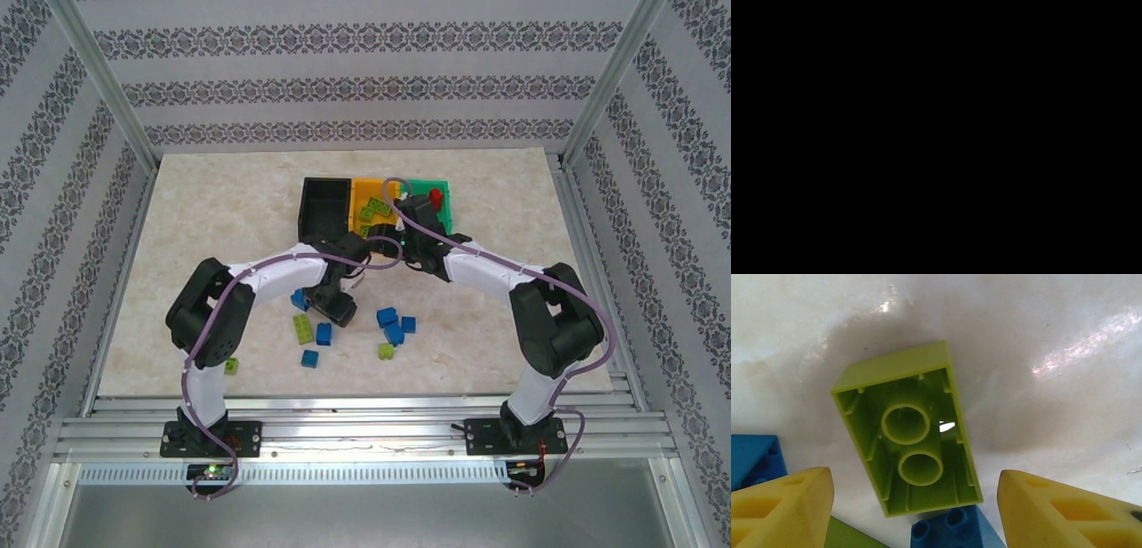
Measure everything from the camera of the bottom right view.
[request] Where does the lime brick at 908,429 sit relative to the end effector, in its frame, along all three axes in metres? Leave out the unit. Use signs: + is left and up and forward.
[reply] [0.002, 0.023, -0.002]
